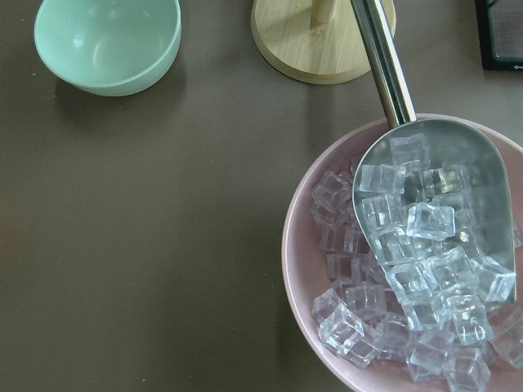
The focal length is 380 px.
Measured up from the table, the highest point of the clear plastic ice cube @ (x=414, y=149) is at 3.8 in.
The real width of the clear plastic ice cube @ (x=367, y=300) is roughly 1.1 in.
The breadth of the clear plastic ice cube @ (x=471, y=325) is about 0.9 in.
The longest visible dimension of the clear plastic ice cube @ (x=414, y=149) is 1.1 in.
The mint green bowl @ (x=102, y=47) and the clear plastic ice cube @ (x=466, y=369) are 16.4 in apart.
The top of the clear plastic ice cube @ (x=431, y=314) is 3.4 in above the table.
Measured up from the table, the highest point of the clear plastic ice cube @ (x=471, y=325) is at 3.5 in.
